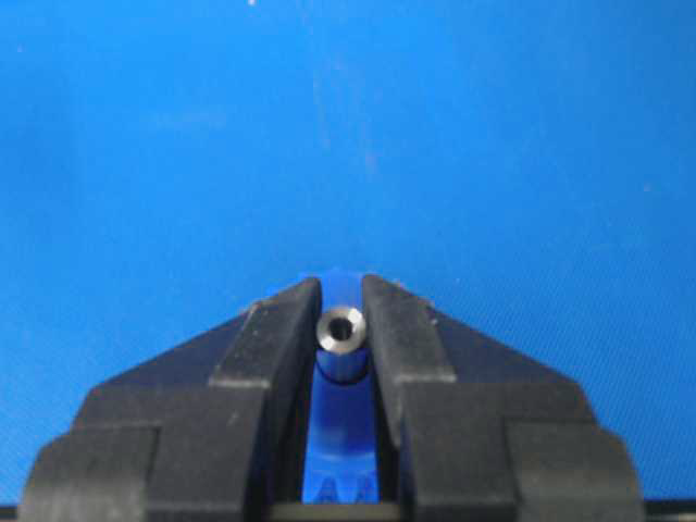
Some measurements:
1. What distance is pixel (x=245, y=48) from the camera at?
The camera is separated from pixel (x=245, y=48) by 27.5 cm.
2. What distance separates pixel (x=387, y=190) from the camera?
In this image, the depth of pixel (x=387, y=190) is roughly 24.5 cm.
3. Are the camera and pixel (x=525, y=367) separated by more than 20 cm?
no
4. From the camera's point of view, which is nearer: pixel (x=51, y=53) or pixel (x=237, y=273)?
From the camera's viewpoint, the closer of pixel (x=51, y=53) and pixel (x=237, y=273) is pixel (x=237, y=273).
5. Find the distance between pixel (x=245, y=252) and the camera.
The camera is separated from pixel (x=245, y=252) by 23.2 cm.
